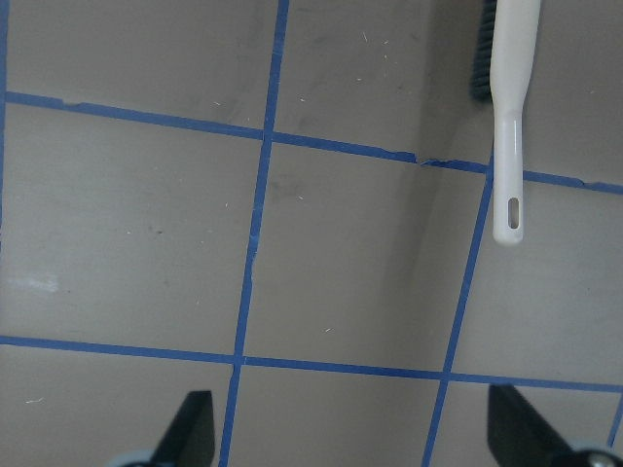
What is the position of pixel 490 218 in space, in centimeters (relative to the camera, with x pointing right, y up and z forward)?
(19.1, 1.8, 48.5)

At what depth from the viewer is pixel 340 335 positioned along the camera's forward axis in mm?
493

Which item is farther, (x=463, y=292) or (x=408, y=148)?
(x=463, y=292)

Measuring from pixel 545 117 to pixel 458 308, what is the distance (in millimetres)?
222

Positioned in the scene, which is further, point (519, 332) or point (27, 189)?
point (519, 332)

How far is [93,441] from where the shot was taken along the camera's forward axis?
0.486m

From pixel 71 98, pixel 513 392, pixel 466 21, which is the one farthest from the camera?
pixel 466 21

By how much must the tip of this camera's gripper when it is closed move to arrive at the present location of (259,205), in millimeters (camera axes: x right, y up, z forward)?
(-65, 87, 293)

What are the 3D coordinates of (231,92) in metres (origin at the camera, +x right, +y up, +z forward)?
(-0.077, 0.135, 0.428)

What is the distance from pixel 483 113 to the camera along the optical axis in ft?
1.509

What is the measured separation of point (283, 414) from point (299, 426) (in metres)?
0.024

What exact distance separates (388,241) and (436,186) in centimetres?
7.6

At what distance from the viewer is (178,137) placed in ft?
1.412

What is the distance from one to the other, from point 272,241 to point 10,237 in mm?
251

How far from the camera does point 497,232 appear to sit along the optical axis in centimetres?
39.6

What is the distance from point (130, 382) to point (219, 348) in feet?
0.327

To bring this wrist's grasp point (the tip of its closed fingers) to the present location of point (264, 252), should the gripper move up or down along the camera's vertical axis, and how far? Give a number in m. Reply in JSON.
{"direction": "up", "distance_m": 0.040}

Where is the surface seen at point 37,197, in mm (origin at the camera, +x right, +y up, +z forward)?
(-261, 35, 427)

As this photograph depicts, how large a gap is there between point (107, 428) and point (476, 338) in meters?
0.418

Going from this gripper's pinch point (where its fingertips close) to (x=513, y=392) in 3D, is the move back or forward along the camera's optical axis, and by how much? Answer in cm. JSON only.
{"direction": "back", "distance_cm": 2.2}

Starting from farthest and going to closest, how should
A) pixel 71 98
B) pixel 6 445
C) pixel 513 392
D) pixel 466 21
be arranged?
pixel 6 445, pixel 466 21, pixel 71 98, pixel 513 392

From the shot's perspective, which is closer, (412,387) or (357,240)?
(357,240)

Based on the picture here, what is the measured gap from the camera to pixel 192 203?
445 mm

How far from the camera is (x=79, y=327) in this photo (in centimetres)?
45.8

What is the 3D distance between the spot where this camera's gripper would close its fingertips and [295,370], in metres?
0.348

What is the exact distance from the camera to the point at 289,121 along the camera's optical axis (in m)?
0.439

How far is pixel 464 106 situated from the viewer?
45.6 cm
